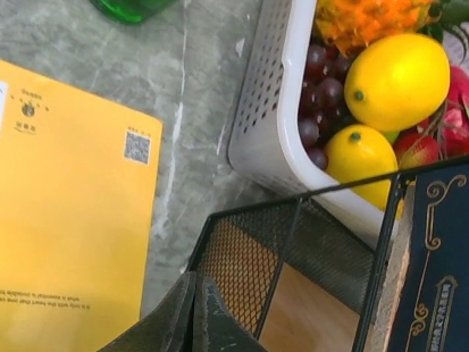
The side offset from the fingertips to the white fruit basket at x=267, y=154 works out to 4 centimeters right.
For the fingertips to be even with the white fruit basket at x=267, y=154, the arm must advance 15 centimeters.
